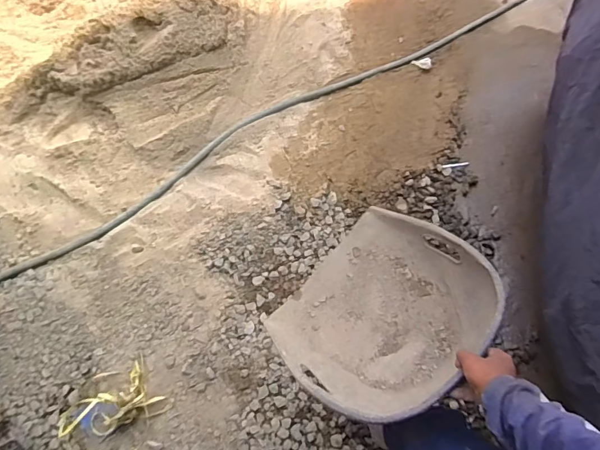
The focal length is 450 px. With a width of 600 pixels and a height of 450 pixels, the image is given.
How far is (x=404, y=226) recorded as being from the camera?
938 mm

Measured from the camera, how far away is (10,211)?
1464 millimetres

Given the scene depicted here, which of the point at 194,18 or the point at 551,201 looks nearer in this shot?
the point at 551,201

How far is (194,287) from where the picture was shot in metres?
1.446

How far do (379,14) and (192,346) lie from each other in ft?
5.343

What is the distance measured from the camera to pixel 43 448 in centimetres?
132.3

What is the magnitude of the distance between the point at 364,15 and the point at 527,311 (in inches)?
55.71

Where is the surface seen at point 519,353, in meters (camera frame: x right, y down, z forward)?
(0.694, 0.406, 1.407)

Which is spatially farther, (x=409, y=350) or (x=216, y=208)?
(x=216, y=208)

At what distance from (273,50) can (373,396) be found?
137.8cm

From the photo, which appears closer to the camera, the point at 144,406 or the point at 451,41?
the point at 144,406

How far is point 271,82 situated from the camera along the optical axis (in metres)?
1.689

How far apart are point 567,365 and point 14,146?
174.5 cm

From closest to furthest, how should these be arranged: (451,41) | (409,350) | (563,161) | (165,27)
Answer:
1. (409,350)
2. (563,161)
3. (165,27)
4. (451,41)

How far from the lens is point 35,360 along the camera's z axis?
1395mm

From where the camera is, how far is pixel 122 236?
4.848ft

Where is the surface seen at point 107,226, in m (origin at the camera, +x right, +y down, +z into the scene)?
(-0.638, 0.007, 1.480)

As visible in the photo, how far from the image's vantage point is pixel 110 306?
1.442 m

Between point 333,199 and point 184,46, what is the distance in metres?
0.737

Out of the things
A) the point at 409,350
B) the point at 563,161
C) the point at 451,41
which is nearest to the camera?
the point at 409,350

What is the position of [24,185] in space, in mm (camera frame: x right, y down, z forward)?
(-919, -132, 1487)

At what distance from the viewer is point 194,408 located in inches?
52.68

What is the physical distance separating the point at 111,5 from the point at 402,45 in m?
1.142
